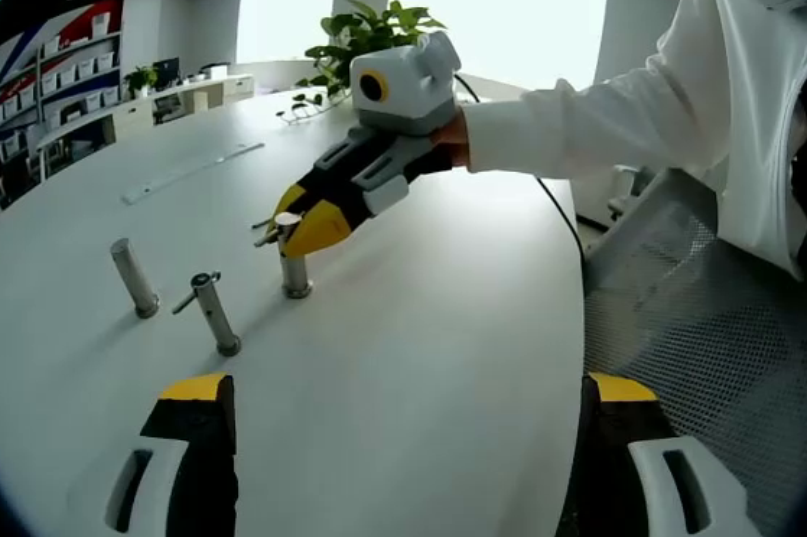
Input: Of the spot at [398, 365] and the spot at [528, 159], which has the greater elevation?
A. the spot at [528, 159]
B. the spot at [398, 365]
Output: A. the spot at [528, 159]
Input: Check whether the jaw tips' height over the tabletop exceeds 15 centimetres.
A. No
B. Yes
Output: A. No
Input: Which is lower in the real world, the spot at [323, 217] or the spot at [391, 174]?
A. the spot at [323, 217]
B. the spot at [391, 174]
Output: A. the spot at [323, 217]
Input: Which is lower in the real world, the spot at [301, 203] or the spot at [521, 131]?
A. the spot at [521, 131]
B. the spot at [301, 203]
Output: B. the spot at [301, 203]
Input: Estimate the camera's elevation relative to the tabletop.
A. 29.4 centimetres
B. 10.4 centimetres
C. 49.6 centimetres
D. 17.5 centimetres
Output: D. 17.5 centimetres
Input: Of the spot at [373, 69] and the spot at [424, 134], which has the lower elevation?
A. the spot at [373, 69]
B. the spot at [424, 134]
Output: B. the spot at [424, 134]
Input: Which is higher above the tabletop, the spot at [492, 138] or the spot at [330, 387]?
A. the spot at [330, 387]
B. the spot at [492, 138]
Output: B. the spot at [492, 138]
